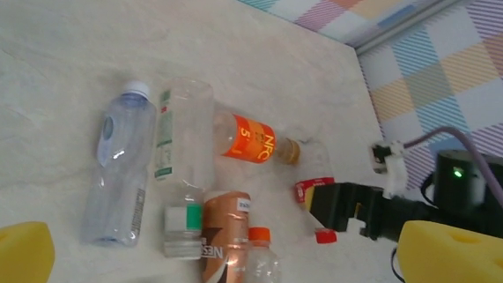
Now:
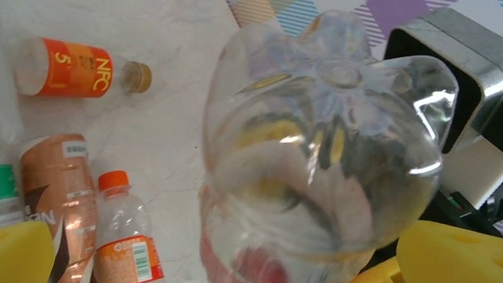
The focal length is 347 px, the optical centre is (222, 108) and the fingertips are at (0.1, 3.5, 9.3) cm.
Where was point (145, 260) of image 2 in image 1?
out of view
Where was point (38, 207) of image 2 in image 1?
[212, 242]
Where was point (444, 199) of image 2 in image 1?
out of view
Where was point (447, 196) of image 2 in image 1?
out of view
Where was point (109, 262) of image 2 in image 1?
out of view
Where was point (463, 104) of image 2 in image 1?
out of view
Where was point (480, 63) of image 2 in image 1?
out of view
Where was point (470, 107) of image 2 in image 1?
out of view
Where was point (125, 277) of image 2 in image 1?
out of view
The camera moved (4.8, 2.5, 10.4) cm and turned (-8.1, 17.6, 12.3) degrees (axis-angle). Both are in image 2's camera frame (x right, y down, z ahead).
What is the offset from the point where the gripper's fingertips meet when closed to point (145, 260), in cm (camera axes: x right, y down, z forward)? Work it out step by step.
Same point in image 1: out of view, so can't triangulate
Estimated depth ≈ 31.1 cm
Right of the camera = (x − centre x) × depth ÷ focal length = (145 − 222) × 31.1 ÷ 347 = -6.9 cm
Down from the camera = (y − centre y) × depth ÷ focal length = (260 − 108) × 31.1 ÷ 347 = 13.6 cm
Offset = (right, down, depth) − fingertips = (-6.9, 13.6, 31.1) − (0.1, 3.5, 9.3) = (-7.0, 10.1, 21.8) cm
Is that point where the fingertips would close? no
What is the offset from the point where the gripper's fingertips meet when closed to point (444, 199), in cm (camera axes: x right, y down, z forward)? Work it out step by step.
Same point in image 1: out of view, so can't triangulate
Estimated depth ≈ 14.6 cm
Right of the camera ≈ 9.5 cm
Down from the camera ≈ 3.9 cm
Offset = (right, down, depth) − fingertips = (9.5, 3.9, 14.6) − (0.1, 3.5, 9.3) = (9.4, 0.4, 5.3) cm
Is that point where the fingertips would close? no
